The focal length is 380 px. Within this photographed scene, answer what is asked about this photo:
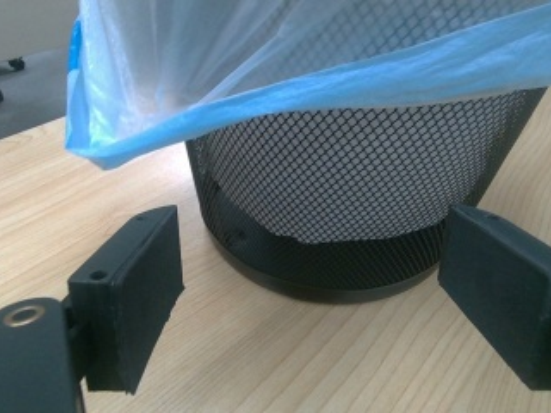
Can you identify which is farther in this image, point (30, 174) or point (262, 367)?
point (30, 174)

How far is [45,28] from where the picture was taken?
121.3cm

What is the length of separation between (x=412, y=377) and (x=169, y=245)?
0.162m

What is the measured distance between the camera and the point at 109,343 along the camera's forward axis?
0.070 metres

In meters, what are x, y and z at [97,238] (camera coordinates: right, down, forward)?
(-0.126, 0.022, 0.263)

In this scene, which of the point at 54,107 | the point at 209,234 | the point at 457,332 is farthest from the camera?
the point at 54,107

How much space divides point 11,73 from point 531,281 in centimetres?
230.4

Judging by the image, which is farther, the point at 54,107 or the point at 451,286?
the point at 54,107

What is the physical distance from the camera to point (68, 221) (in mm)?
274

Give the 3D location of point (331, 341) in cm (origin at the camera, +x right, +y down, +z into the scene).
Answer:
(3.1, 7.6, 20.9)

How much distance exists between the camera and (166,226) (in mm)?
91

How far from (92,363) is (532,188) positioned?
1.155 feet

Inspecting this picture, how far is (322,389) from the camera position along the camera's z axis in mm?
190

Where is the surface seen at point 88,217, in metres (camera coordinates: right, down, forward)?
(-0.139, 0.008, 0.278)

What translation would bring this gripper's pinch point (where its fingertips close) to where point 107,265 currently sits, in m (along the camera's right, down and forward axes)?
(-0.042, 0.004, -0.041)

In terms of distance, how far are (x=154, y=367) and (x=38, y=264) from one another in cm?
11.4

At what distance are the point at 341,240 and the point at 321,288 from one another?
31 mm

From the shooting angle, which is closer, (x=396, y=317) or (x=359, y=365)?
(x=359, y=365)

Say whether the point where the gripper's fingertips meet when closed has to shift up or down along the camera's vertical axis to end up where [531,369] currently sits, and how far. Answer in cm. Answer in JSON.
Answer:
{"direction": "down", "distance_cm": 2.5}

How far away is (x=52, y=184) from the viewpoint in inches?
11.97

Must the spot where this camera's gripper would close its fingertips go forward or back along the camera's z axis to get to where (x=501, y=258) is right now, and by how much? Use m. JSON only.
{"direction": "back", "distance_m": 0.032}

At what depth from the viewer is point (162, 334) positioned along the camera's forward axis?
0.691ft

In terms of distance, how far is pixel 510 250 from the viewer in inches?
3.12

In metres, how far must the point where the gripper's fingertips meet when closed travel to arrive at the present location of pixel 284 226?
0.090

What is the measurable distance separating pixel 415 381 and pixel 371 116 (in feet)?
0.454

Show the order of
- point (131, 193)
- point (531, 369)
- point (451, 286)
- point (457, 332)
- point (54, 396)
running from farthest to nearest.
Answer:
point (131, 193), point (457, 332), point (451, 286), point (531, 369), point (54, 396)

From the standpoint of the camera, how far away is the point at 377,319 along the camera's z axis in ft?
0.721
